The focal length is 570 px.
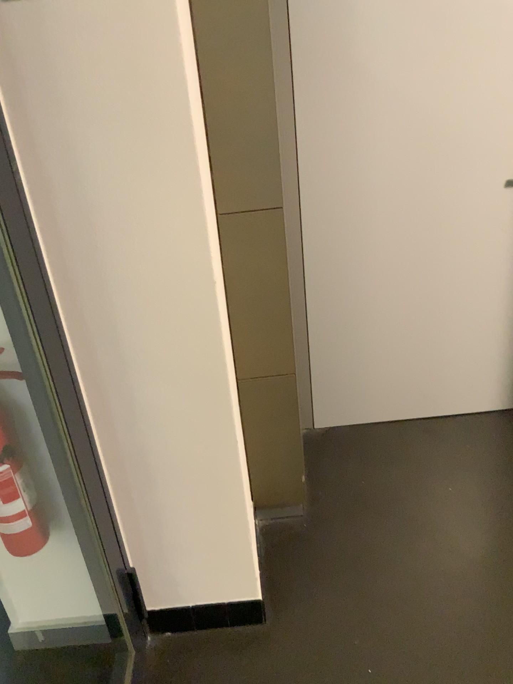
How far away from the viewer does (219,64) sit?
1.33 metres

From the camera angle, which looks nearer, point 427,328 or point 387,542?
point 387,542

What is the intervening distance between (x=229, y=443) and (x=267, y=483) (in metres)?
0.58

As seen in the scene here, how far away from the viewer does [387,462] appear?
2.18m

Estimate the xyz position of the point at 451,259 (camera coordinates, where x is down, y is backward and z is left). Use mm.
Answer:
(-278, -2105, -724)

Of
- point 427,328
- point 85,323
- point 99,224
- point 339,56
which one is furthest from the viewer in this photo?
point 427,328

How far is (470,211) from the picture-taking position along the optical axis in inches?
79.6

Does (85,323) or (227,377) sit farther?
(227,377)

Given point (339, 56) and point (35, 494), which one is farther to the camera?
point (339, 56)

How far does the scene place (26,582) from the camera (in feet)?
5.10

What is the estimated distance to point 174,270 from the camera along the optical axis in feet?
3.83

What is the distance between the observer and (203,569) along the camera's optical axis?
5.08ft

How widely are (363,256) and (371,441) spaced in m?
0.75

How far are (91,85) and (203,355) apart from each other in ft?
1.88

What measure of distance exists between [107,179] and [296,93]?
984 mm

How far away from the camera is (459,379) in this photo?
2346 mm

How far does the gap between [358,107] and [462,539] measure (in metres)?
1.42

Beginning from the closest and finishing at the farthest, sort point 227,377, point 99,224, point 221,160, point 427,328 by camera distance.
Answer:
point 99,224 < point 227,377 < point 221,160 < point 427,328

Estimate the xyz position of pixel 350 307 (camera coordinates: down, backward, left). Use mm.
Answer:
(-104, -2184, -362)

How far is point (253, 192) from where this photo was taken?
1463mm

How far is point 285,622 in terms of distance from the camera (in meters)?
1.62

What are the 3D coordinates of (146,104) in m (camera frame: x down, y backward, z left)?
(-0.41, -1.02, 0.19)

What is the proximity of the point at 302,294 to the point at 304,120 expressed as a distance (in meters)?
0.60
